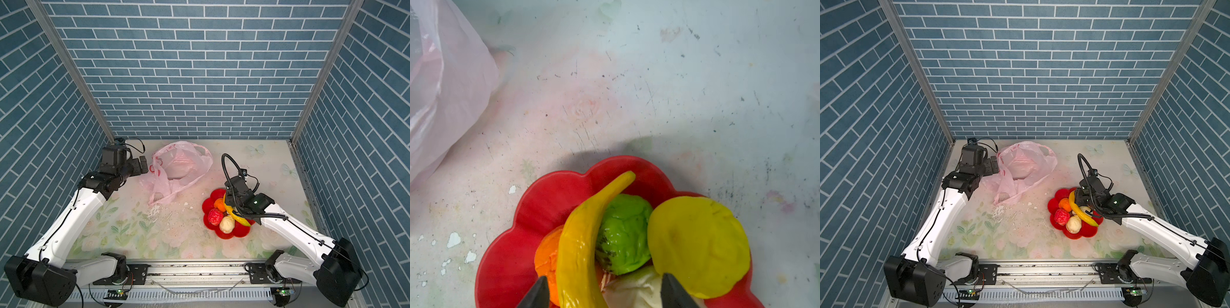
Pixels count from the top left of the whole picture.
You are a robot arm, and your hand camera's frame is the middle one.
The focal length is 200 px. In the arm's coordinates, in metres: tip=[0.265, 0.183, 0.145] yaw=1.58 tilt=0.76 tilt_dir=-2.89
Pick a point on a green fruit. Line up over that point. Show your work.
Green fruit: pixel (624, 234)
Going straight down, the gripper lands at: (619, 262)
Error right in the image ≈ 0.005 m
Error up in the image ≈ 0.020 m
Image right, in the arm's axes = (cos(yaw), sin(yaw)) = (cos(1.58), sin(1.58)) = (-0.009, 1.000)
Image up, in the arm's axes = (-sin(yaw), cos(yaw)) = (-1.000, -0.009)
Move = error right × image right + error up × image up = 0.005 × (-0.009, 1.000) + 0.020 × (-1.000, -0.009) = (-0.020, 0.005) m
Goal = tip + move = (0.265, 0.183) + (-0.020, 0.005) = (0.245, 0.188) m
Distance to move = √((-0.020)² + 0.005²) = 0.021 m
Already lined up (within 0.02 m)? 0.021 ≥ 0.02, so no
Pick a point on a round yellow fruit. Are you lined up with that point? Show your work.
Round yellow fruit: pixel (696, 244)
Going straight down, the gripper lands at: (619, 262)
Error right in the image ≈ 0.052 m
Error up in the image ≈ 0.016 m
Image right, in the arm's axes = (cos(yaw), sin(yaw)) = (cos(1.58), sin(1.58)) = (-0.009, 1.000)
Image up, in the arm's axes = (-sin(yaw), cos(yaw)) = (-1.000, -0.009)
Move = error right × image right + error up × image up = 0.052 × (-0.009, 1.000) + 0.016 × (-1.000, -0.009) = (-0.016, 0.052) m
Goal = tip + move = (0.265, 0.183) + (-0.016, 0.052) = (0.249, 0.235) m
Distance to move = √((-0.016)² + 0.052²) = 0.054 m
Lined up (within 0.02 m)? 0.054 ≥ 0.02, so no
